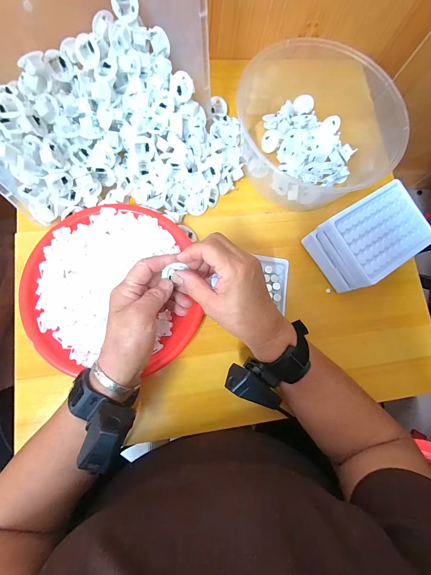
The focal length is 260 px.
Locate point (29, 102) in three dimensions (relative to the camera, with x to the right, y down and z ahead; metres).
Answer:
(-0.236, -0.235, 0.331)

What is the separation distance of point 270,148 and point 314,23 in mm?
215

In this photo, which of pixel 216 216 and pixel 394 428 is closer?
pixel 394 428

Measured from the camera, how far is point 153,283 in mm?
296

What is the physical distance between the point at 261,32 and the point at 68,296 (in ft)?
1.673

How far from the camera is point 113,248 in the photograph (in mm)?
358

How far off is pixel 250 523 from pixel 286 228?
1.151ft

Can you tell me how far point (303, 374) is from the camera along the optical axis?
11.26 inches

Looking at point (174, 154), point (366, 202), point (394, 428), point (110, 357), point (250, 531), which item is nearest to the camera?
point (250, 531)

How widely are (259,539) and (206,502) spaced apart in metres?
0.051

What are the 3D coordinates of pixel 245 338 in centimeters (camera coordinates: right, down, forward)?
(3.1, 5.3, 27.1)

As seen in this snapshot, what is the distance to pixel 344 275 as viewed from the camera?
0.353m

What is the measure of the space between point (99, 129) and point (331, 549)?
49.3 cm

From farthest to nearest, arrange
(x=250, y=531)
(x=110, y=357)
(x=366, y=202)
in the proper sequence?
(x=366, y=202)
(x=110, y=357)
(x=250, y=531)

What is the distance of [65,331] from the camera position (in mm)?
337

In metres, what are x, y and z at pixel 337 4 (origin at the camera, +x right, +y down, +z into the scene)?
(0.188, -0.434, 0.400)

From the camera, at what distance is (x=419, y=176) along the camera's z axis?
2.887 feet

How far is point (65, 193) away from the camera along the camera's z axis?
1.137 ft

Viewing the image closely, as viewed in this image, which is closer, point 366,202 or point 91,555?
point 91,555

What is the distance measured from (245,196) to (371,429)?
347mm

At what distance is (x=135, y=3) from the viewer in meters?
0.333

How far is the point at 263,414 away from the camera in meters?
0.350

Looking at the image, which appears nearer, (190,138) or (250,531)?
(250,531)
